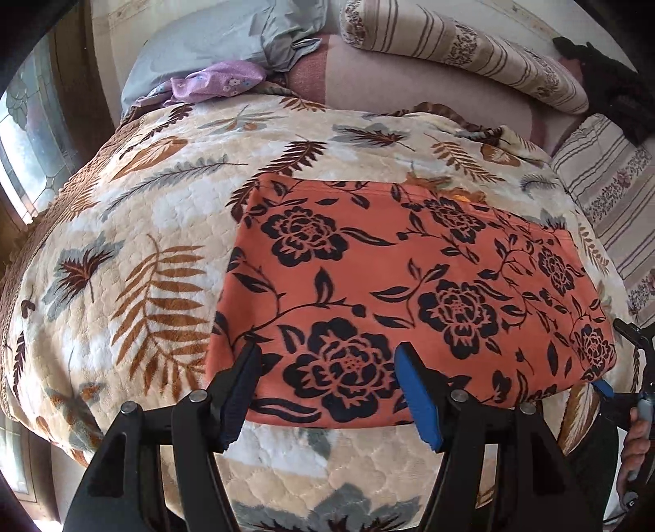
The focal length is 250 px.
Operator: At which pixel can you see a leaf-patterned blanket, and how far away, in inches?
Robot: 143,246, 8.8 in
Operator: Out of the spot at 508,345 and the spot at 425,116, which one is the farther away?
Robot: The spot at 425,116.
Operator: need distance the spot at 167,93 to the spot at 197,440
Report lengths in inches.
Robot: 28.7 in.
